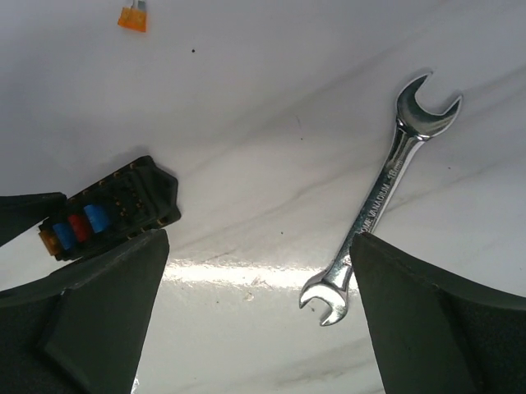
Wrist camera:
Prompt: With respect to the gripper, is the tiny orange fuse located on the left or on the right?
Response: Left, as far as I can tell.

Prompt: How far must the arm move sideways so the gripper is aligned with the wrench (cm)? Round it.
Response: Estimate: 9 centimetres to the right.

Prompt: Would moving the gripper 8 centimetres in its pointing direction leave it still before the tiny orange fuse?
Response: Yep

